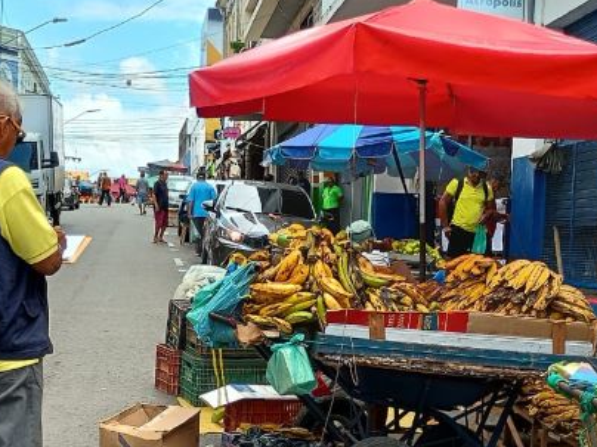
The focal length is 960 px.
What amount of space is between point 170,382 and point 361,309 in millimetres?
3106

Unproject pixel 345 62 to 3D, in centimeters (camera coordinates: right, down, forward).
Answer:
(26, -87, 532)

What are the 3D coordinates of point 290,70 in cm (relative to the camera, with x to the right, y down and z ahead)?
(-4, -89, 572)

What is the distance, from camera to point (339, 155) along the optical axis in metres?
15.0

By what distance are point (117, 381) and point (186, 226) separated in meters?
18.4

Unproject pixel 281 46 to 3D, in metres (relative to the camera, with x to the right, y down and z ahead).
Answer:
(-0.10, -1.09, 6.08)

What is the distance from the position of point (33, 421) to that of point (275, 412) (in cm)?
259

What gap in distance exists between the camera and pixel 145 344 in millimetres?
10149

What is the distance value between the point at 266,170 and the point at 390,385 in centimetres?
3000

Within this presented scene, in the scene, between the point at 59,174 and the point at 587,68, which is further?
the point at 59,174

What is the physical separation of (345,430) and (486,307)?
1.07m

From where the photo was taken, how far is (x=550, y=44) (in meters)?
5.61

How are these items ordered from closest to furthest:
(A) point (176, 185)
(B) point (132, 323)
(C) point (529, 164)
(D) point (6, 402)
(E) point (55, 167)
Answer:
(D) point (6, 402)
(B) point (132, 323)
(C) point (529, 164)
(E) point (55, 167)
(A) point (176, 185)

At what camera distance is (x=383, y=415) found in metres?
5.50

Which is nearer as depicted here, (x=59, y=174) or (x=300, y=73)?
(x=300, y=73)

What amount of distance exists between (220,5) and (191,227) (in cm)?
4215

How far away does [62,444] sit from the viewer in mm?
6286

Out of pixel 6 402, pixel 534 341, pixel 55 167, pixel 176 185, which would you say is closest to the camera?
pixel 6 402

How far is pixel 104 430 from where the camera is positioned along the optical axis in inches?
192

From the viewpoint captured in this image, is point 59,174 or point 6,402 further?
point 59,174

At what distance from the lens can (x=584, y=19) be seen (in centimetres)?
1302

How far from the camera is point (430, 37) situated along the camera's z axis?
5.32 m

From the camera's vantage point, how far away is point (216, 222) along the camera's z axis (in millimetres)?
16285
